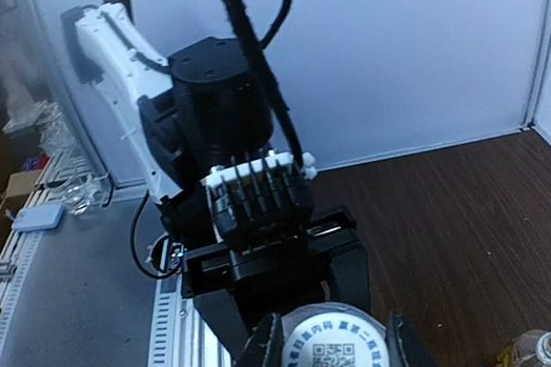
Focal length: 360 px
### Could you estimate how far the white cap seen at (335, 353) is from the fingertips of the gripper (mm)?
11 mm.

